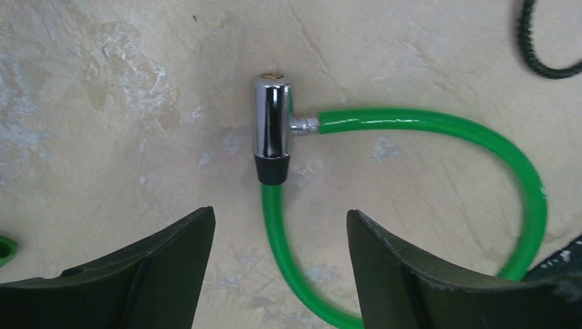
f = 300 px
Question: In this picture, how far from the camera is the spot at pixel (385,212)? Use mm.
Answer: 202 millimetres

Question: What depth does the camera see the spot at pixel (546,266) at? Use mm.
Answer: 237 millimetres

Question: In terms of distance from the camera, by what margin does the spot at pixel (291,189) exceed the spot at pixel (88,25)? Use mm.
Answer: 50 millimetres

